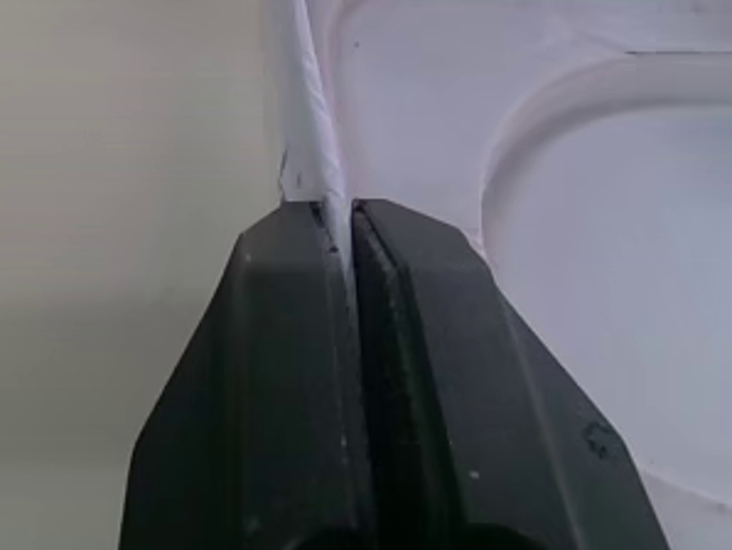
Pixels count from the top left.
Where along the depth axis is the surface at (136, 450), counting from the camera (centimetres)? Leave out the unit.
6.6
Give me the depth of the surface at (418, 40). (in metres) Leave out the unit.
0.117
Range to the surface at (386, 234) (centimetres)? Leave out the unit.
8.4
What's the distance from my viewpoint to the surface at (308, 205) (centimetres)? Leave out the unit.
9.0
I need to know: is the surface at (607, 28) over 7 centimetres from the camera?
yes
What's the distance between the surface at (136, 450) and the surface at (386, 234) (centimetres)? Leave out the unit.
2.9
